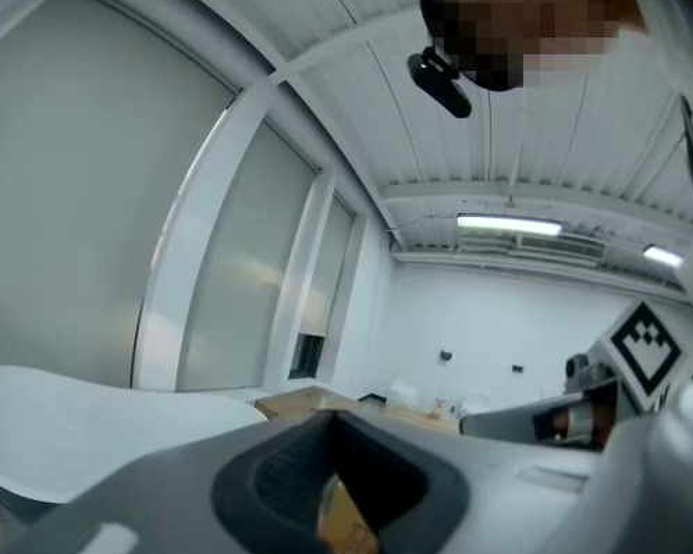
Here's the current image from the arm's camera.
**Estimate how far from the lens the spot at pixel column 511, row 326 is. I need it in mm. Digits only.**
3088

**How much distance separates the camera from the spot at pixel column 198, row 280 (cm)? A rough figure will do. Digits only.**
118

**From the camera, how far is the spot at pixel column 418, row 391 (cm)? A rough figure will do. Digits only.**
301

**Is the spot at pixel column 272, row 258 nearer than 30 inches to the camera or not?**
No

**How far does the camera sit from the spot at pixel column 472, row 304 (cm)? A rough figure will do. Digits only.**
349

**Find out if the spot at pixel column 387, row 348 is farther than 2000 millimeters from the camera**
Yes

